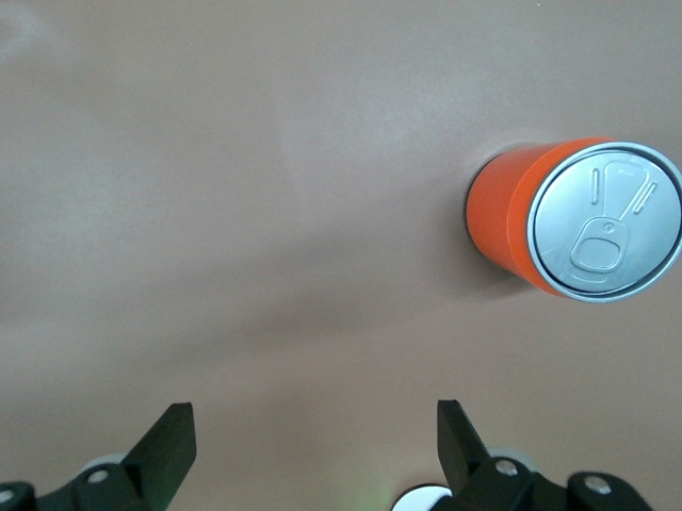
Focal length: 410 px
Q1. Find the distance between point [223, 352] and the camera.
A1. 675 millimetres

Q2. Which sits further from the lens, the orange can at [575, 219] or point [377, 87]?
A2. point [377, 87]

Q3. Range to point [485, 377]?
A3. 673 millimetres

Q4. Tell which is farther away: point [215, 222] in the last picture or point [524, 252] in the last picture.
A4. point [215, 222] in the last picture

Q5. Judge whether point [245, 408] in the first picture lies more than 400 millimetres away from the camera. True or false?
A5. true

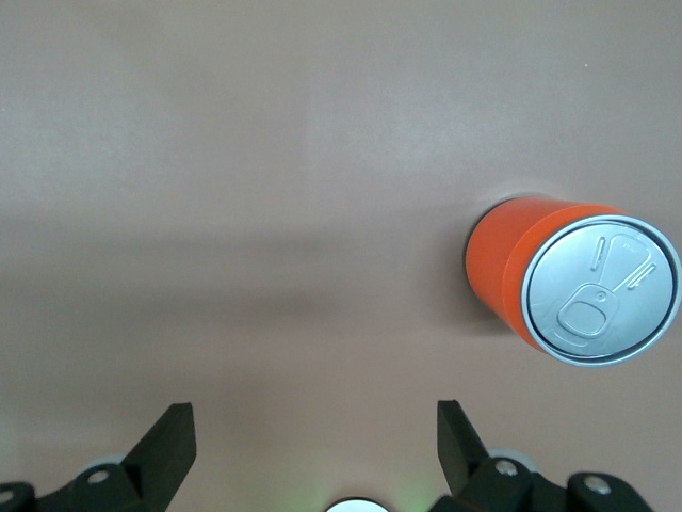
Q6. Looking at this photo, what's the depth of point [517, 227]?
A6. 485 millimetres

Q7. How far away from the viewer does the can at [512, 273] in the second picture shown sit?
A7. 451 millimetres

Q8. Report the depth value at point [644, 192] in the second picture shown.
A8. 596 millimetres

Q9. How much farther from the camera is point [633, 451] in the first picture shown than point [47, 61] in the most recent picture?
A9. 95 millimetres

